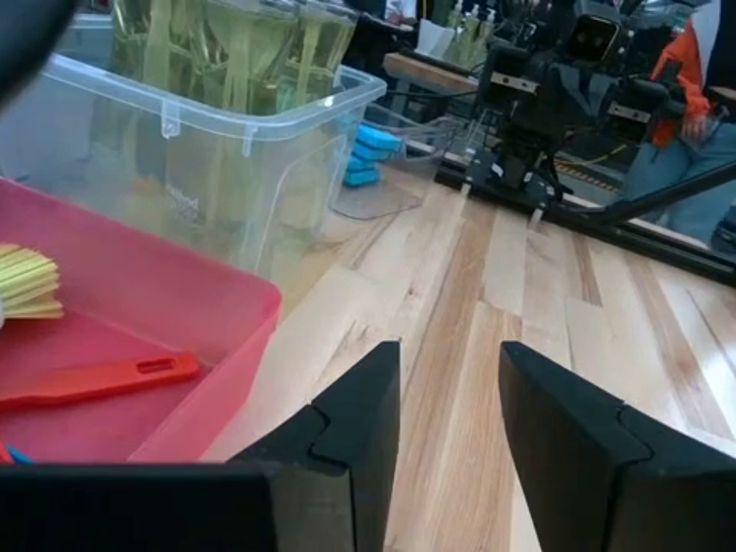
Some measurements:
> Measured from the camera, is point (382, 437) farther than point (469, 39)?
no
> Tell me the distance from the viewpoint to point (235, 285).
11.4in
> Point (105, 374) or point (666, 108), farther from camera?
point (666, 108)
